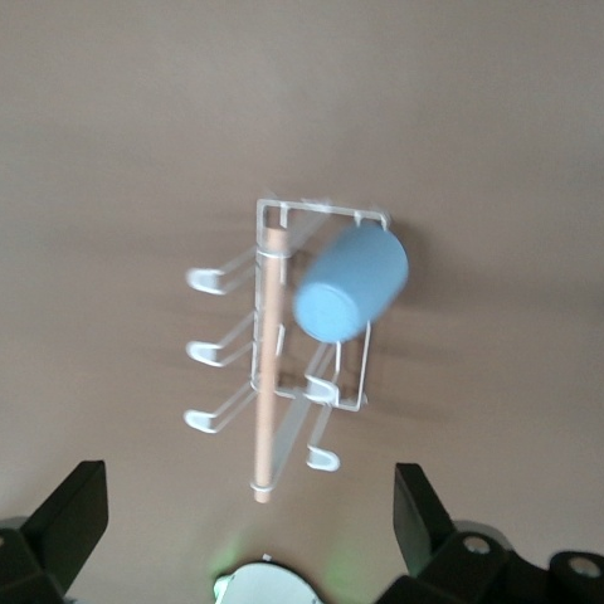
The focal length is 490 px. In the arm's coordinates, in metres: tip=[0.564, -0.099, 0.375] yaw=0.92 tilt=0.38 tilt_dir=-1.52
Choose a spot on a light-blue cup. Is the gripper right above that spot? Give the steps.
Light-blue cup: at (347, 288)
Where the gripper would land: (351, 298)
Gap right in the image ≈ -0.004 m
Gap up in the image ≈ 0.006 m
Image right, in the arm's axes = (cos(yaw), sin(yaw)) = (cos(0.92), sin(0.92)) = (0.606, 0.796)
Image up, in the arm's axes = (-sin(yaw), cos(yaw)) = (-0.796, 0.606)
Move = gap right × image right + gap up × image up = -0.004 × (0.606, 0.796) + 0.006 × (-0.796, 0.606) = (-0.007, 0.000) m
New position = tip + move = (0.564, -0.099) + (-0.007, 0.000) = (0.557, -0.099) m
Length of the move = √((-0.007)² + 0.000²) = 0.007 m
Lined up (within 0.02 m)? 0.007 < 0.02, so yes
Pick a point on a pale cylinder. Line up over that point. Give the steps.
Pale cylinder: at (274, 235)
Where the gripper would land: (351, 298)
Gap right in the image ≈ -0.054 m
Gap up in the image ≈ 0.047 m
Image right, in the arm's axes = (cos(yaw), sin(yaw)) = (cos(0.92), sin(0.92)) = (0.606, 0.796)
Image up, in the arm's axes = (-sin(yaw), cos(yaw)) = (-0.796, 0.606)
Move = gap right × image right + gap up × image up = -0.054 × (0.606, 0.796) + 0.047 × (-0.796, 0.606) = (-0.070, -0.015) m
New position = tip + move = (0.564, -0.099) + (-0.070, -0.015) = (0.494, -0.114) m
Length of the move = √((-0.070)² + (-0.015)²) = 0.072 m
Lined up to begin with (within 0.02 m)? 0.072 ≥ 0.02, so no
